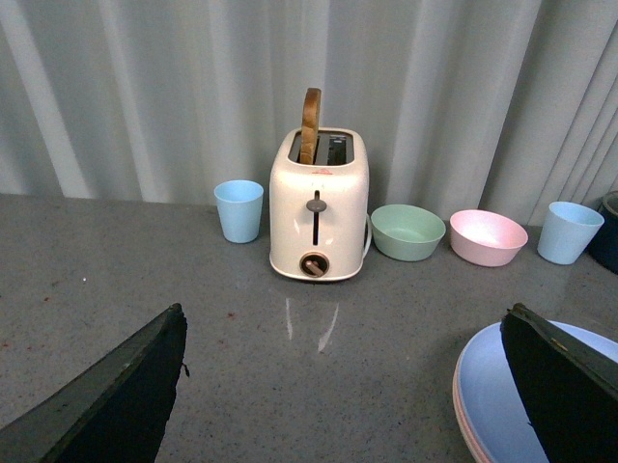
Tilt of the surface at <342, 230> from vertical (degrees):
1
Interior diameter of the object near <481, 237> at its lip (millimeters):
102
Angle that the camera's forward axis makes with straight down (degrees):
59
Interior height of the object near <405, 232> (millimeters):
39
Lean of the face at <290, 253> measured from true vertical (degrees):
1
